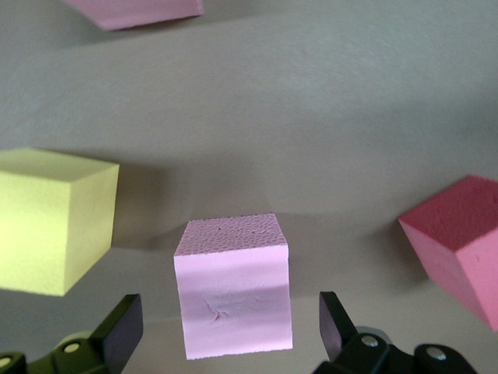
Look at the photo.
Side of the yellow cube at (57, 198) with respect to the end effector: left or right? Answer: left
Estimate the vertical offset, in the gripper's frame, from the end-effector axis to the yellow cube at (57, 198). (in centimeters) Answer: up 5.7
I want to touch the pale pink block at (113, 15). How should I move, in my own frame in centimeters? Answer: left 6.3, then up 15.2, then forward 1.5
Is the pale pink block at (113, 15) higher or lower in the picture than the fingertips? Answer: higher
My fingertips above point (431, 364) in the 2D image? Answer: yes
